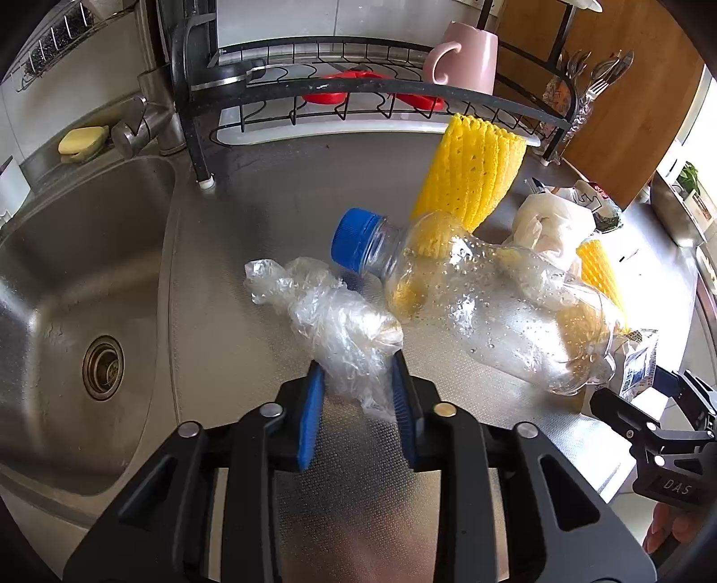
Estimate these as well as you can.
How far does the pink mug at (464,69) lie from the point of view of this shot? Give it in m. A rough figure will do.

0.23

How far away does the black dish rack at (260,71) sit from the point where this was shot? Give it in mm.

159

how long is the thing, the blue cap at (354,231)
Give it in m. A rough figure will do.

0.03

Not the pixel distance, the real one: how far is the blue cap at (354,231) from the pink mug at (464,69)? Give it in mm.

278

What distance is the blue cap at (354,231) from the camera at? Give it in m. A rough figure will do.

0.12

